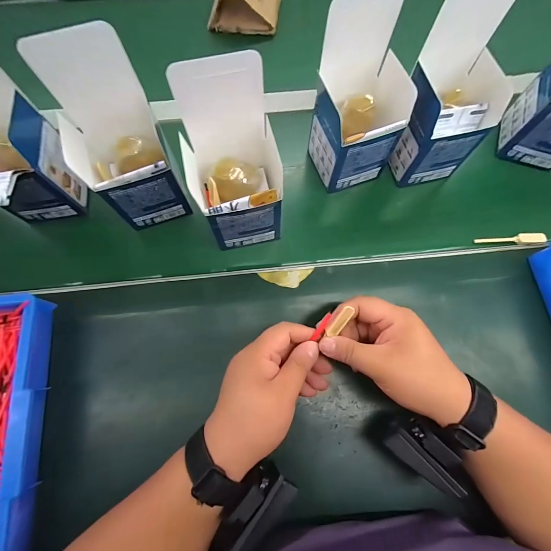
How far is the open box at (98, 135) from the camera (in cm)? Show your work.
Endpoints: (60, 28), (149, 227)
Actual size ≈ 23.4 cm
Apparent size = sqrt((149 - 60)^2 + (227 - 28)^2) = 218 px
Focal length ≈ 280 px
Distance = focal length * actual size / apparent size = 280 * 23.4 / 218 = 30.1 cm
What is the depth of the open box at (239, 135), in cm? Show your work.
Endpoints: (211, 56), (246, 246)
Actual size ≈ 20.6 cm
Apparent size = sqrt((246 - 211)^2 + (246 - 56)^2) = 193 px
Distance = focal length * actual size / apparent size = 280 * 20.6 / 193 = 29.9 cm
